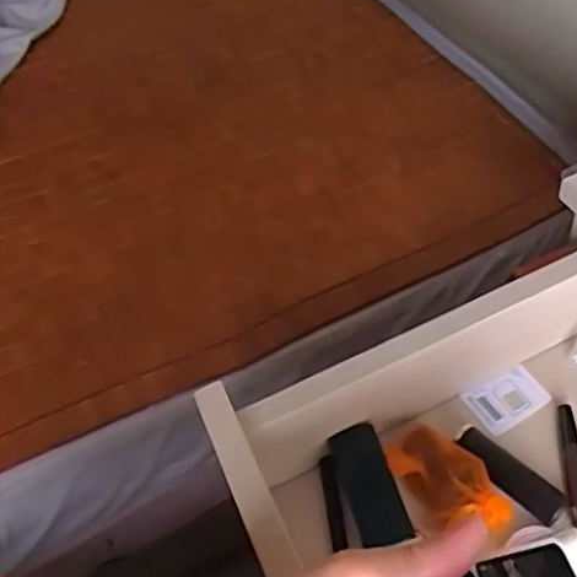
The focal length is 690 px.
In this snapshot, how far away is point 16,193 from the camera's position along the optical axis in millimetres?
945

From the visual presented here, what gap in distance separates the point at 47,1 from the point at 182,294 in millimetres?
728

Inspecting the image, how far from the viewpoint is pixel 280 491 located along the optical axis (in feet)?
1.588

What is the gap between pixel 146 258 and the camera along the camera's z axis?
0.833 meters

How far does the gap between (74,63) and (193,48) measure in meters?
0.189

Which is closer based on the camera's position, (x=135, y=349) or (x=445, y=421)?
(x=445, y=421)

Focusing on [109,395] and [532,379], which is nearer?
[532,379]

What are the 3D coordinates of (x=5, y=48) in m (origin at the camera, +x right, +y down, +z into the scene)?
(-0.448, -0.383, 1.125)

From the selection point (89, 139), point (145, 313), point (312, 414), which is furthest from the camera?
point (89, 139)

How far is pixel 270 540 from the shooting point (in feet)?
1.175

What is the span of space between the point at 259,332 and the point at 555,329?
0.332 metres

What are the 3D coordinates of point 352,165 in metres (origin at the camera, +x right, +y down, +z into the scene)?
(0.082, -0.156, 0.860)

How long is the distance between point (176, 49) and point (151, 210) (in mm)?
374

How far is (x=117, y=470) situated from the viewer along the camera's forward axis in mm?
718

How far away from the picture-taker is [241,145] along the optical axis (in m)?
0.929

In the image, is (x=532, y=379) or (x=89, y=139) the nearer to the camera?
(x=532, y=379)

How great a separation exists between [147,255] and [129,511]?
0.933ft

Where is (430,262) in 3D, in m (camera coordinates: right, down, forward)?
(0.158, -0.029, 0.757)

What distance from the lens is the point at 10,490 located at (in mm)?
681

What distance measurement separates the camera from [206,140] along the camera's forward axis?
947 millimetres

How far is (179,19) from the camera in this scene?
1211mm

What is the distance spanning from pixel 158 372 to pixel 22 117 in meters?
0.541

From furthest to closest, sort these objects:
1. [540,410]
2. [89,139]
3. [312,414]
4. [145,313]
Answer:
[89,139]
[145,313]
[540,410]
[312,414]
